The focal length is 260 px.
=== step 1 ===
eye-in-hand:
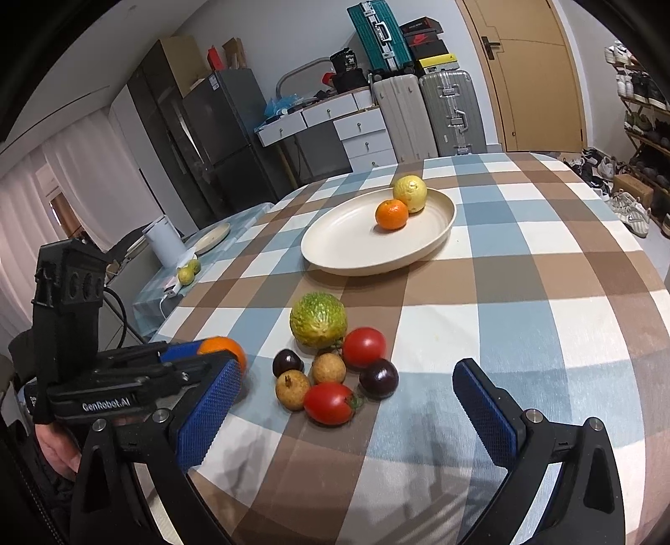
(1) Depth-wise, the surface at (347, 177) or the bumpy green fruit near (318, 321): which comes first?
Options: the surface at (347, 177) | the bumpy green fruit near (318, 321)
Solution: the bumpy green fruit near (318, 321)
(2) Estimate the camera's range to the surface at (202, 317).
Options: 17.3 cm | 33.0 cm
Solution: 33.0 cm
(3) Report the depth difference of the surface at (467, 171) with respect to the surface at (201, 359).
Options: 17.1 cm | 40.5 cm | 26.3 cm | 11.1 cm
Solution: 26.3 cm
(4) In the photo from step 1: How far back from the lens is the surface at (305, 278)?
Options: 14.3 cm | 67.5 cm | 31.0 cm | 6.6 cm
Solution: 31.0 cm
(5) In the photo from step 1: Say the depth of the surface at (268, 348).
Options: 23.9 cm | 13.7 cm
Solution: 23.9 cm
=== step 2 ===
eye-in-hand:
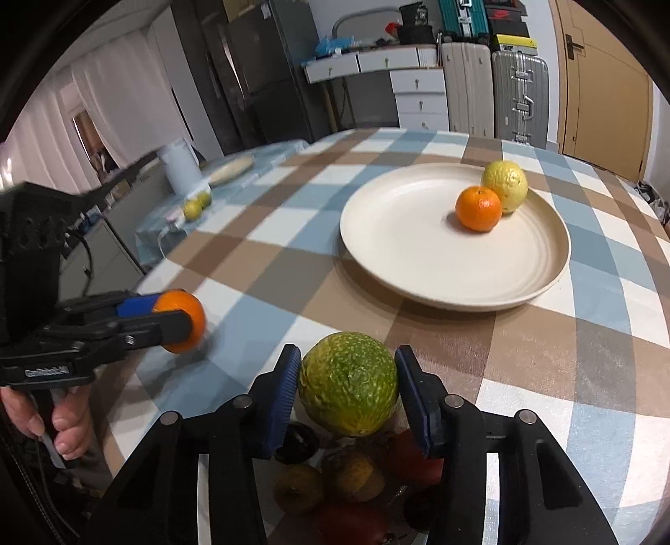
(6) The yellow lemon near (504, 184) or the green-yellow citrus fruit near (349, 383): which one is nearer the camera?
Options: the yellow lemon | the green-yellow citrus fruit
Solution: the green-yellow citrus fruit
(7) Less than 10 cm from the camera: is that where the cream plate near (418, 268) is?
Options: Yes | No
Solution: No
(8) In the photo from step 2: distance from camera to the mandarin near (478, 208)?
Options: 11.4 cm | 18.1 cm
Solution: 18.1 cm
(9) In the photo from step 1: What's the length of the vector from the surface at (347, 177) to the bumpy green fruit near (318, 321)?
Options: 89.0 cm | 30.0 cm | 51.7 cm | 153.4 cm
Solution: 51.7 cm
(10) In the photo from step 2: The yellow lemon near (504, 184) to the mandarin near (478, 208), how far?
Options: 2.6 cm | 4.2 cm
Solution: 4.2 cm
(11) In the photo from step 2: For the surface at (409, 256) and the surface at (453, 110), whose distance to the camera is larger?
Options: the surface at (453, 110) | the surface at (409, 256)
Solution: the surface at (453, 110)
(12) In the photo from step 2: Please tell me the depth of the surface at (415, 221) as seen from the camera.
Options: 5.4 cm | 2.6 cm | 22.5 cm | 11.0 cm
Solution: 22.5 cm
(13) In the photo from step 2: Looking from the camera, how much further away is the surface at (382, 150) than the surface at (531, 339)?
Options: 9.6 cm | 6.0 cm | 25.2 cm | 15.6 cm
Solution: 25.2 cm
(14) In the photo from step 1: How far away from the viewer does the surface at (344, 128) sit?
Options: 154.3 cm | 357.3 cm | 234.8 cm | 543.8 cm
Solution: 154.3 cm
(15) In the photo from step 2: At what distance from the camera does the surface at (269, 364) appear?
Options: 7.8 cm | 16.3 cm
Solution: 16.3 cm
